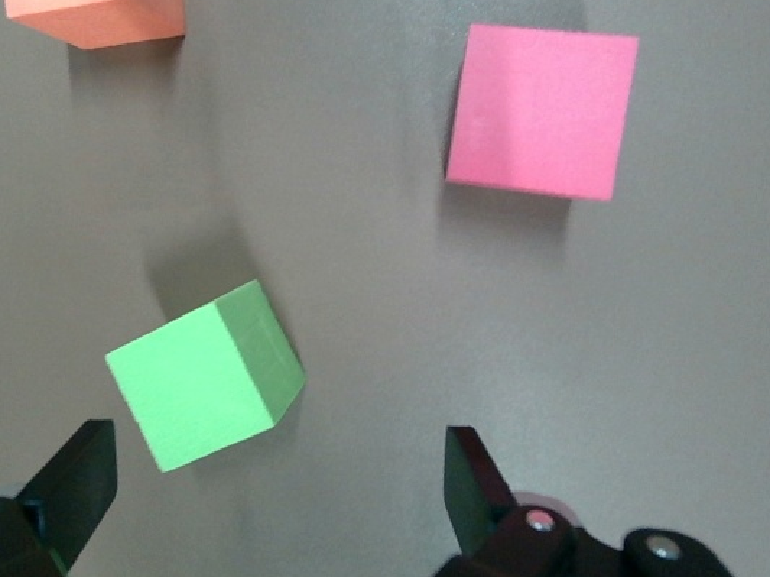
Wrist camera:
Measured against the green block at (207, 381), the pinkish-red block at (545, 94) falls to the right in the image.
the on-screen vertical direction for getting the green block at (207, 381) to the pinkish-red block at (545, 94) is up
